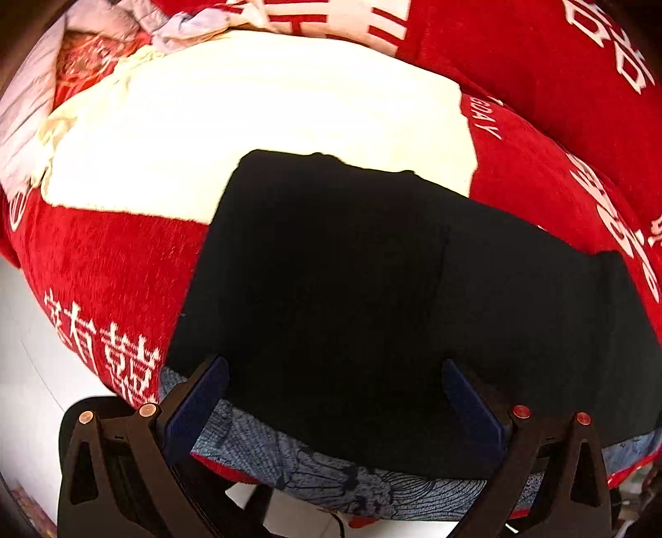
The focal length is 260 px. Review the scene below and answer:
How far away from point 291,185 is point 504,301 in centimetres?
14.9

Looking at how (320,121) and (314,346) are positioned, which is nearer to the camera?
(314,346)

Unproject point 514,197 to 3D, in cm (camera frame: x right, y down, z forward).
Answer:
(14.8, -6.8, 16.1)

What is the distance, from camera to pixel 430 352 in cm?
12.2

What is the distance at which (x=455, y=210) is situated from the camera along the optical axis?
5.72 inches

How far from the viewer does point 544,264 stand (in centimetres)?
13.4

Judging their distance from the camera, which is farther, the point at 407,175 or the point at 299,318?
the point at 407,175

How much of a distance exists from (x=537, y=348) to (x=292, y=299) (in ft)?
0.505

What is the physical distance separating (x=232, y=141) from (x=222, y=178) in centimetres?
3.5

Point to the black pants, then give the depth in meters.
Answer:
[393, 298], 0.131 meters

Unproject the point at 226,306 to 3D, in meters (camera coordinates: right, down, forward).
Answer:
(-0.055, 0.013, 0.125)

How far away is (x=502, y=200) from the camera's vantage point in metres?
0.158

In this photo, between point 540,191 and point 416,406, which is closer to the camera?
point 416,406

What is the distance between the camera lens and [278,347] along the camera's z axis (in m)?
0.121

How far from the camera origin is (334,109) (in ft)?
0.562

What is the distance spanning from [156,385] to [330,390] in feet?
0.303

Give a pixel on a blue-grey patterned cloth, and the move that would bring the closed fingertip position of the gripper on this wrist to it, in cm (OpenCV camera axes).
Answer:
(331, 472), offset (0.0, 6.2, -2.7)

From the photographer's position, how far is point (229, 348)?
0.118 meters

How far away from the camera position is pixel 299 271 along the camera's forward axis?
13.3cm
